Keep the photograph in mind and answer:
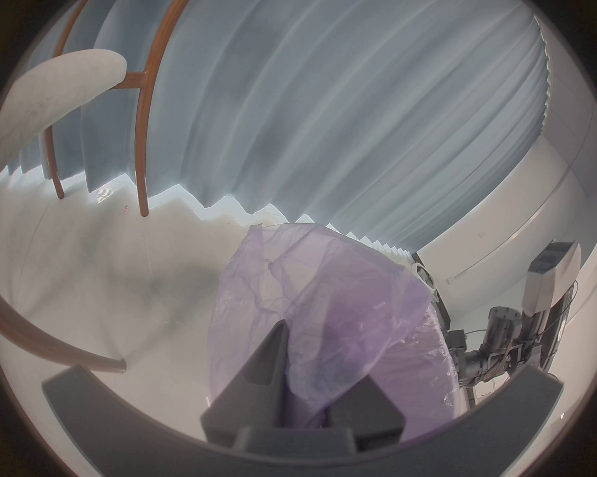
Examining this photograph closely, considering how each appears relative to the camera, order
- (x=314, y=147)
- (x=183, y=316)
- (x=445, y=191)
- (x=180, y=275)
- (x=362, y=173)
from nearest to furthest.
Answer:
1. (x=183, y=316)
2. (x=180, y=275)
3. (x=314, y=147)
4. (x=362, y=173)
5. (x=445, y=191)

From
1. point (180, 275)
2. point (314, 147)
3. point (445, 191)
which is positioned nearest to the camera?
point (180, 275)

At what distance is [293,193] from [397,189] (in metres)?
0.57

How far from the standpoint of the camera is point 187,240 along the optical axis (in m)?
0.45

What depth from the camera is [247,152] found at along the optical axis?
499 mm

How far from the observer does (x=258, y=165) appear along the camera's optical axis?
514 millimetres

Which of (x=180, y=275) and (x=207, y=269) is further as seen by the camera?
(x=207, y=269)

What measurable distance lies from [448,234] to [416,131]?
1.78 metres

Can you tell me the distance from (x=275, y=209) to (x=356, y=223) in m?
0.50

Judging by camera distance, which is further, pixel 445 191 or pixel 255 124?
pixel 445 191

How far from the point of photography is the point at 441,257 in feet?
5.31

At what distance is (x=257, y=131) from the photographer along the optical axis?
0.45 metres

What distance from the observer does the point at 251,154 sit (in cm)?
50.5

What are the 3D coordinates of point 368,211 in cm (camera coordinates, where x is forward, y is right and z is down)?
(89.8, 41.0, -15.6)

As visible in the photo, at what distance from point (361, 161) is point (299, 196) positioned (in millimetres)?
321

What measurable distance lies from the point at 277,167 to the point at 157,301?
50.7 centimetres

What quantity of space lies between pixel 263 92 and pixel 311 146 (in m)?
0.28

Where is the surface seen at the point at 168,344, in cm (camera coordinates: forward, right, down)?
(26.7, -29.9, 24.2)

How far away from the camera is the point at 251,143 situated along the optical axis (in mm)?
476

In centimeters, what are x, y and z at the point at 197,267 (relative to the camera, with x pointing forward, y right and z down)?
(42.2, -29.4, 8.3)

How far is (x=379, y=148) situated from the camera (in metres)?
0.59

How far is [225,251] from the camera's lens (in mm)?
509
